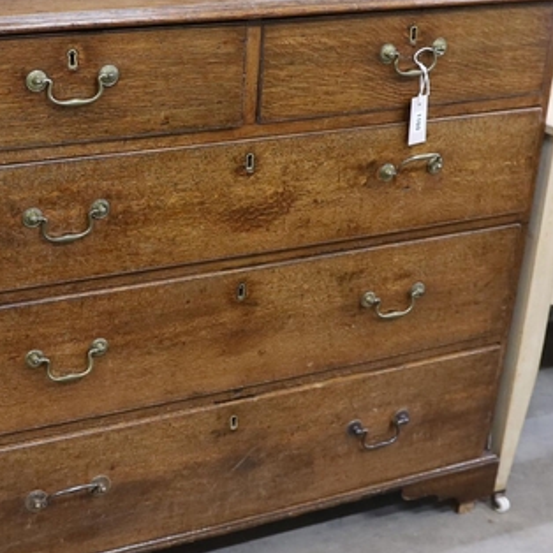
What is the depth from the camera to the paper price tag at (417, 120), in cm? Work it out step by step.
Opposite edges: (420, 93), (416, 145)
Actual size across the view ≈ 8.4 cm
Size in the image = sqrt((420 - 416)^2 + (145 - 93)^2) = 52 px
Focal length ≈ 1090 px
Distance from the camera = focal length * actual size / size in the image = 1090 * 8.4 / 52 = 176.1 cm
